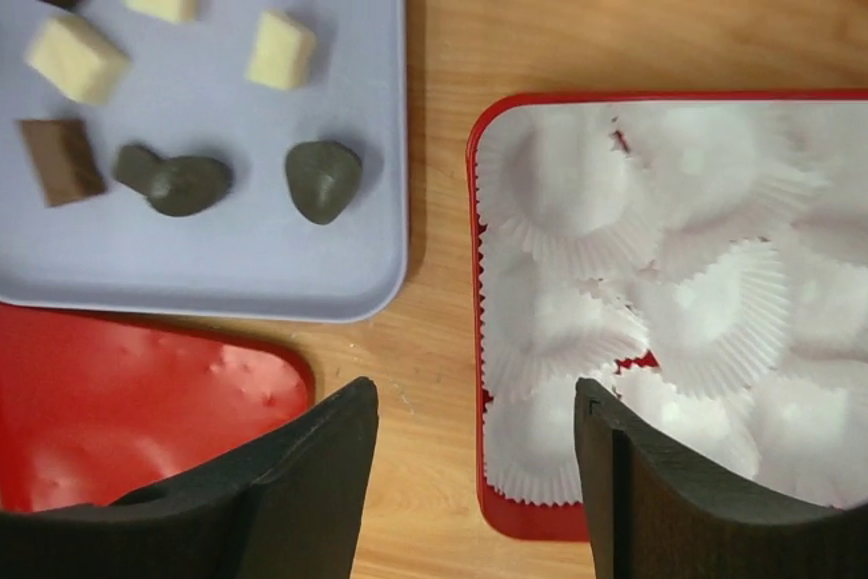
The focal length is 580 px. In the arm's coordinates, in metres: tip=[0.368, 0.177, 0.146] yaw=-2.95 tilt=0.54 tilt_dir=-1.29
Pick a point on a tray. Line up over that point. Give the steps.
Tray: at (238, 260)
Going straight down, the gripper lands at: (497, 283)
Offset right in the picture ≈ -0.124 m
Offset up in the picture ≈ 0.004 m
Picture right, in the arm's axes = (cos(yaw), sin(yaw)) = (cos(-2.95), sin(-2.95)) = (-0.982, -0.190)
Picture up, in the arm's axes = (-sin(yaw), cos(yaw)) = (0.190, -0.982)
Move = offset right · picture right + offset up · picture up = -0.124 · (-0.982, -0.190) + 0.004 · (0.190, -0.982) = (0.123, 0.020) m
Target = tip + move = (0.368, 0.177) + (0.123, 0.020) = (0.491, 0.197) m
Distance to move = √(0.123² + 0.020²) = 0.125 m
Lined up before moving (within 0.02 m)? 0.125 ≥ 0.02, so no
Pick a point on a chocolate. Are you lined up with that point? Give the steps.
Chocolate: at (72, 183)
Going straight down, the gripper lands at: (497, 283)
Offset right in the picture ≈ -0.180 m
Offset up in the picture ≈ 0.042 m
Picture right, in the arm's axes = (cos(yaw), sin(yaw)) = (cos(-2.95), sin(-2.95)) = (-0.982, -0.190)
Picture up, in the arm's axes = (-sin(yaw), cos(yaw)) = (0.190, -0.982)
Move = offset right · picture right + offset up · picture up = -0.180 · (-0.982, -0.190) + 0.042 · (0.190, -0.982) = (0.185, -0.007) m
Target = tip + move = (0.368, 0.177) + (0.185, -0.007) = (0.553, 0.170) m
Distance to move = √(0.185² + (-0.007)²) = 0.185 m
Lined up (within 0.02 m)? 0.185 ≥ 0.02, so no
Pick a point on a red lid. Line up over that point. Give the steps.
Red lid: at (104, 403)
Going straight down, the gripper lands at: (497, 283)
Offset right in the picture ≈ -0.211 m
Offset up in the picture ≈ -0.076 m
Picture right, in the arm's axes = (cos(yaw), sin(yaw)) = (cos(-2.95), sin(-2.95)) = (-0.982, -0.190)
Picture up, in the arm's axes = (-sin(yaw), cos(yaw)) = (0.190, -0.982)
Move = offset right · picture right + offset up · picture up = -0.211 · (-0.982, -0.190) + (-0.076) · (0.190, -0.982) = (0.193, 0.115) m
Target = tip + move = (0.368, 0.177) + (0.193, 0.115) = (0.561, 0.292) m
Distance to move = √(0.193² + 0.115²) = 0.225 m
Lined up before moving (within 0.02 m)? 0.225 ≥ 0.02, so no
